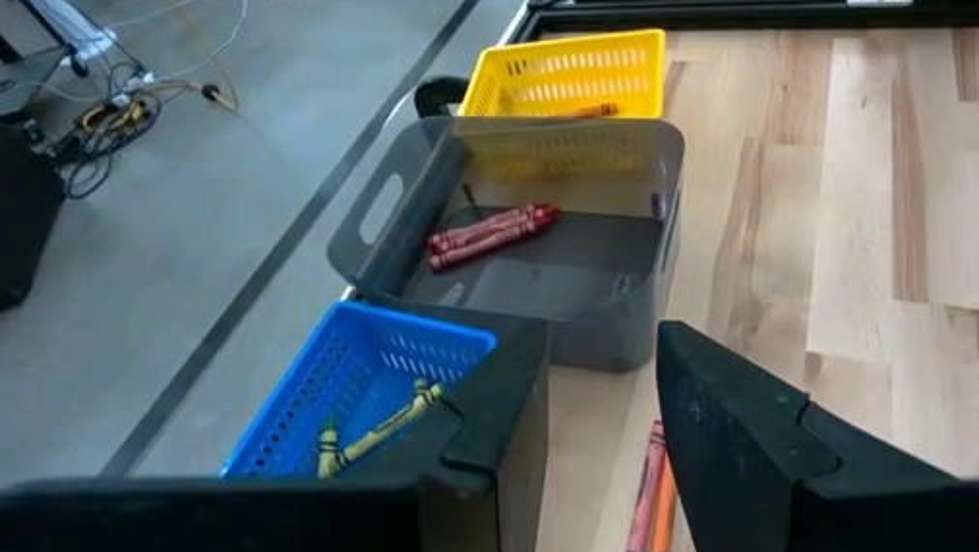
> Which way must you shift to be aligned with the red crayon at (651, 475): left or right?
right
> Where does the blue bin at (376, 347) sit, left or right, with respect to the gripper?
left
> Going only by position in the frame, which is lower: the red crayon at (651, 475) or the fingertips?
the red crayon at (651, 475)
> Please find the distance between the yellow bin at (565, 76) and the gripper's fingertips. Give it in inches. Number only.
17.7
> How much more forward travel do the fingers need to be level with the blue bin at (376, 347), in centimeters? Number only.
24.2
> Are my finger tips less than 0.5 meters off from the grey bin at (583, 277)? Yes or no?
yes
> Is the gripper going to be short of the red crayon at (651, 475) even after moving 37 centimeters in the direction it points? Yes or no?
no
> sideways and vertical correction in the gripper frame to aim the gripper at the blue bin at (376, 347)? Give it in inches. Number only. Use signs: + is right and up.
(-4.6, -5.5)
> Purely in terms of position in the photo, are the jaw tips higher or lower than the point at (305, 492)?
higher
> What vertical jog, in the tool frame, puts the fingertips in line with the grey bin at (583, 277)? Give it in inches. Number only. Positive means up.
-4.4
